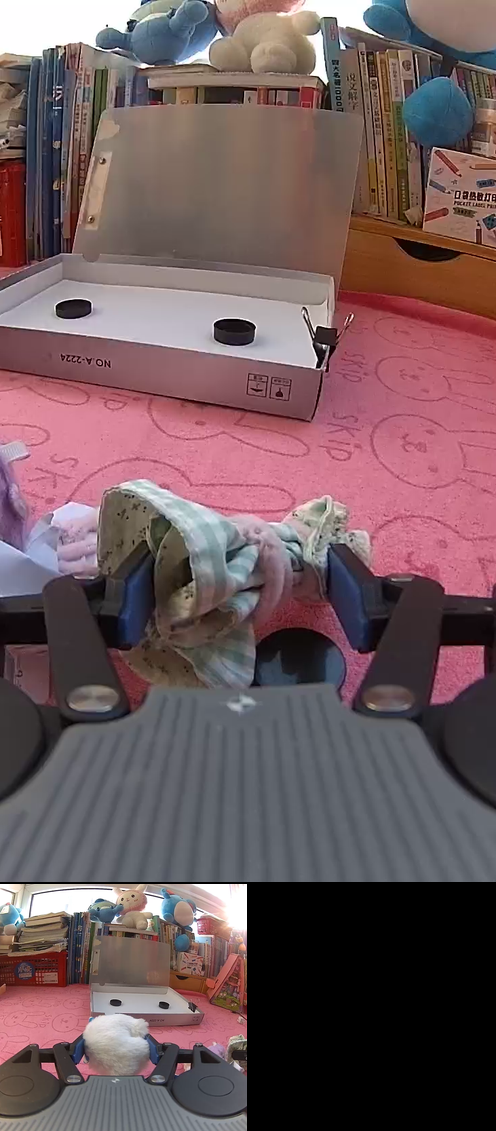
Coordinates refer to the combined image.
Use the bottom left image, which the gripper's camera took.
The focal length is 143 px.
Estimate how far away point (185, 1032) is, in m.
0.306
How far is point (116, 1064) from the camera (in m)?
0.111
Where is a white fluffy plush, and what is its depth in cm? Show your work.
Location: (116, 1043)
Edge pixels: (85, 1045), (148, 1043)
Span in the image = √((148 − 85)² + (1045 − 1043)²) = 63 px
Actual span ≈ 5.7 cm
Distance from the camera = focal length × actual span ÷ span in the image = 143 × 5.7 ÷ 63 = 12.9 cm
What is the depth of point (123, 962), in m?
0.534
